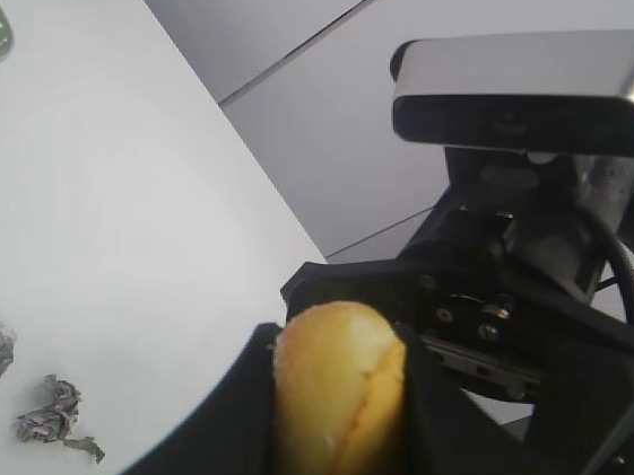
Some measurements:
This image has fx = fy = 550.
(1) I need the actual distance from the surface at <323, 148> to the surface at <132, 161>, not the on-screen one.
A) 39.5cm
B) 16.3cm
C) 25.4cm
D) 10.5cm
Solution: A
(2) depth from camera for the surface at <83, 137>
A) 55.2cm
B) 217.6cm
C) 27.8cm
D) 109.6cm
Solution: A
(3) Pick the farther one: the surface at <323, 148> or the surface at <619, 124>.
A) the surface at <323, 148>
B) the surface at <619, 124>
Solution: A
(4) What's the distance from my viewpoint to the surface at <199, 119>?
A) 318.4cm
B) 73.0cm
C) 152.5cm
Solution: B
